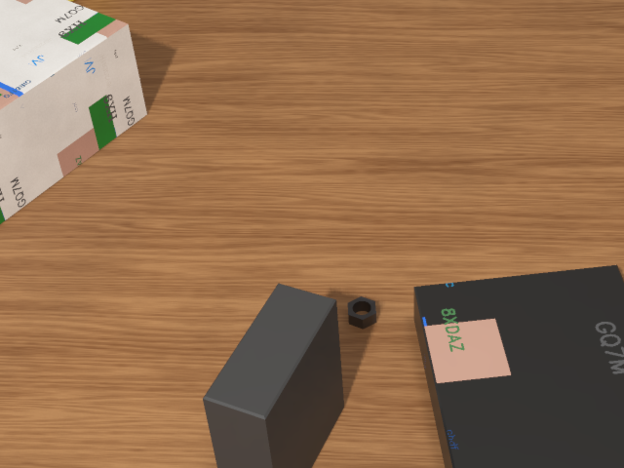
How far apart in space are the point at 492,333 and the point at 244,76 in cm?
26.4

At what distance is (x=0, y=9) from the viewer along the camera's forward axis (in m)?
0.61

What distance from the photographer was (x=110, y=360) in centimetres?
49.4

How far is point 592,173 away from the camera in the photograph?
0.57m

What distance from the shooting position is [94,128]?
23.52 inches

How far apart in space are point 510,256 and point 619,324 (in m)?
0.08

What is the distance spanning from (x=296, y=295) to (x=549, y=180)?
0.657 ft

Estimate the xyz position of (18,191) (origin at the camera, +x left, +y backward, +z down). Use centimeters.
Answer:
(15.4, -56.8, -2.2)

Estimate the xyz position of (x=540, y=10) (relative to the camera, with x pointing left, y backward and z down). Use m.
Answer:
(-0.145, -0.685, -0.142)

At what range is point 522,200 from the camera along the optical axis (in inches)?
21.85

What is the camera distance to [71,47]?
57.3 cm

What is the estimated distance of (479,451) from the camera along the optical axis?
0.42 meters

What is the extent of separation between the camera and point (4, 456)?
1.504ft

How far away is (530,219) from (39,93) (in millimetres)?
258

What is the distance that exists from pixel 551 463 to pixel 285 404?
10.5 cm

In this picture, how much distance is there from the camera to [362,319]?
493 millimetres

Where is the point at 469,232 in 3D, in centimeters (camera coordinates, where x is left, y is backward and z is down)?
(-7.9, -54.0, -0.1)
